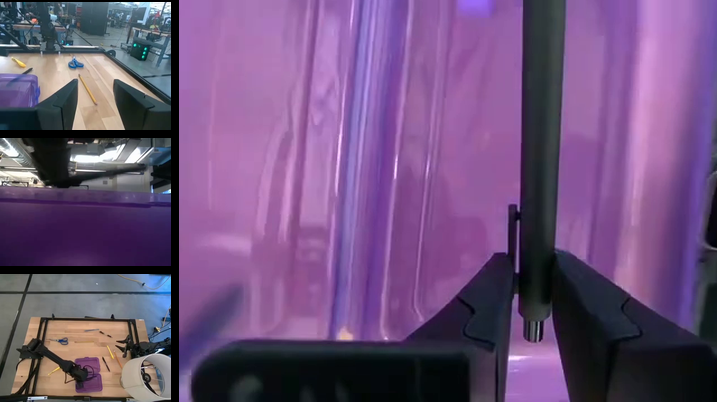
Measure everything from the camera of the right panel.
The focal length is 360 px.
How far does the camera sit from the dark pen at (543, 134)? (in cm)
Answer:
8.8 centimetres
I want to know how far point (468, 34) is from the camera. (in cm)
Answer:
15.2 centimetres
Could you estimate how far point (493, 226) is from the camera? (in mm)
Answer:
158 millimetres
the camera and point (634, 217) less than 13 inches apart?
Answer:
yes
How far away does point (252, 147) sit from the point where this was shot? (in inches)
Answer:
5.4 inches
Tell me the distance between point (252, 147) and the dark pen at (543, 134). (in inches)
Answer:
4.2 inches
